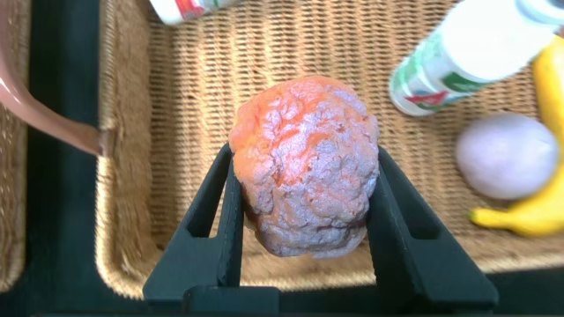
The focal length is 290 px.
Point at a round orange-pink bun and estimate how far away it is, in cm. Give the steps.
Position in the image: (304, 135)
Edges: (241, 181), (376, 157)
Apparent span = √((376 − 241)² + (181 − 157)²) = 137 px
True span ≈ 4.3 cm
Depth = focal length × true span / apparent span = 290 × 4.3 / 137 = 9.1 cm
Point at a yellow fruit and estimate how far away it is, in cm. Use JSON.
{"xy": [533, 217], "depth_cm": 22.6}
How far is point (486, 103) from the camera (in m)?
0.27
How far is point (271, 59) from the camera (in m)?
0.25
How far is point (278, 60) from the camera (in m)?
0.25
